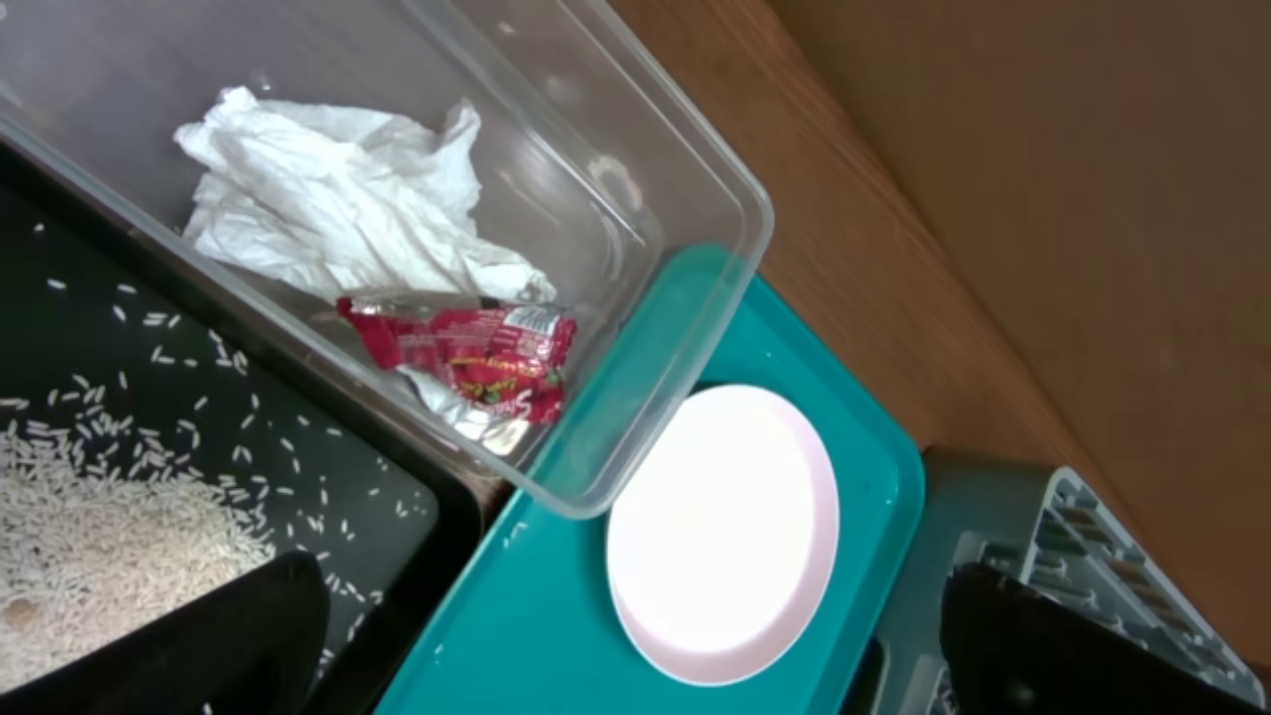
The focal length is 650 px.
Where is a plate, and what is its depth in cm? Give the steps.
Location: (721, 547)
Endpoints: (647, 659), (807, 419)
Apparent span = √((807 - 647)² + (659 - 419)²) = 288 px
Physical span ≈ 18.6 cm
Depth = focal length × physical span / apparent span = 650 × 18.6 / 288 = 42.0 cm
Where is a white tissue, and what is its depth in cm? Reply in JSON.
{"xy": [338, 191], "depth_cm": 27.0}
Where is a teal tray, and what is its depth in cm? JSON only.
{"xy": [523, 648], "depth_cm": 35.3}
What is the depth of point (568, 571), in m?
0.370
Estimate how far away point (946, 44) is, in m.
0.426
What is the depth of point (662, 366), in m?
0.316
